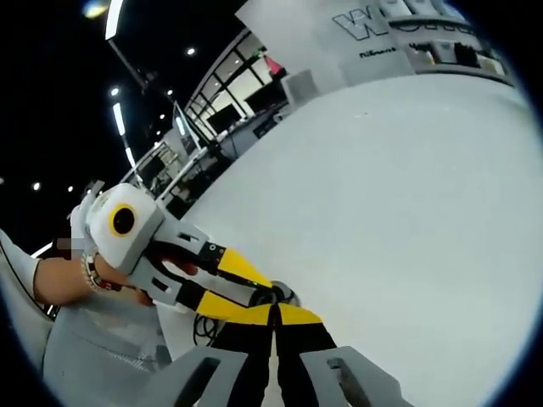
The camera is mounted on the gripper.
[INFO] the surface at column 249, row 214 distance to camera: 29.0 centimeters
[INFO] the surface at column 302, row 132 depth (from camera): 46.8 centimeters
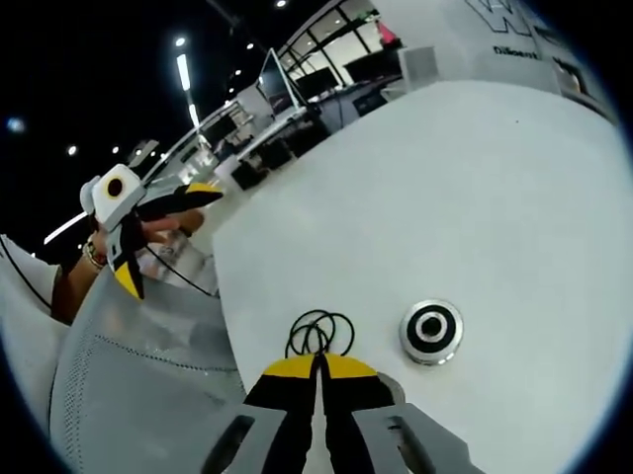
[INFO] the surface at column 391, row 184 distance to camera: 25.2 centimeters
[INFO] the surface at column 418, row 281 depth (from camera): 15.1 centimeters
